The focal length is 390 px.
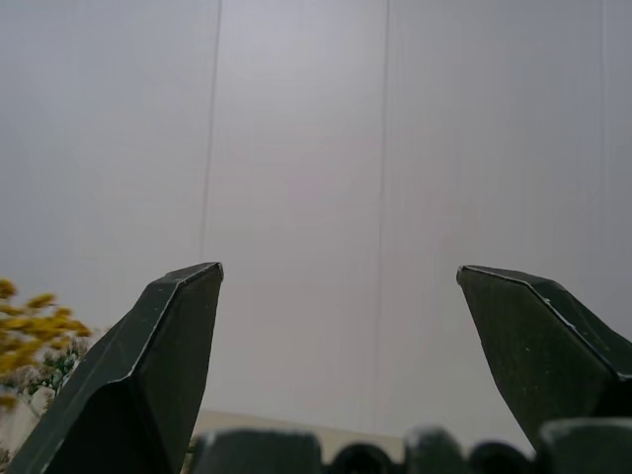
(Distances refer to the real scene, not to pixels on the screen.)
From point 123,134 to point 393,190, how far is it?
0.60m

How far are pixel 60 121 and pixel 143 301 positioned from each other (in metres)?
1.02

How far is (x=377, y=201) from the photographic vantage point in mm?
744

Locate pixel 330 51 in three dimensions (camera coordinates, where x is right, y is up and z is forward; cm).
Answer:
(3.8, 37.5, 78.9)

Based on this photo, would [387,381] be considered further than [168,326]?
Yes

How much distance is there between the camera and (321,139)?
0.78 metres

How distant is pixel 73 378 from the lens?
59 millimetres

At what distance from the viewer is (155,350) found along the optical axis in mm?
63

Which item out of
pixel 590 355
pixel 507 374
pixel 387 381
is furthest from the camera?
pixel 387 381

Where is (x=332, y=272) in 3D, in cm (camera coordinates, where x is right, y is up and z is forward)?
(3.9, -6.9, 75.0)

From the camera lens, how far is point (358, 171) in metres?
0.76

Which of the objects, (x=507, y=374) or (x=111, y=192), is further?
(x=111, y=192)

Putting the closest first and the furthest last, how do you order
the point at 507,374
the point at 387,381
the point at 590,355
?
the point at 590,355 → the point at 507,374 → the point at 387,381

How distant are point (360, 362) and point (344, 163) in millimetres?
381

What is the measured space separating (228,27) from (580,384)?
92.9 centimetres

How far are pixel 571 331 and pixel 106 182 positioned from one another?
0.94m

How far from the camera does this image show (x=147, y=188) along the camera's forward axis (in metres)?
0.83

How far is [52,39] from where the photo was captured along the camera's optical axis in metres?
0.91

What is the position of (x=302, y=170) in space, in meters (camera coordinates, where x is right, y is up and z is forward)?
(-0.018, 0.132, 0.781)

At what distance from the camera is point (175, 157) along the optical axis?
0.83 metres

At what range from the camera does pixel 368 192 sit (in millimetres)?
749

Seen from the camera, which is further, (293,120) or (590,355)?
(293,120)
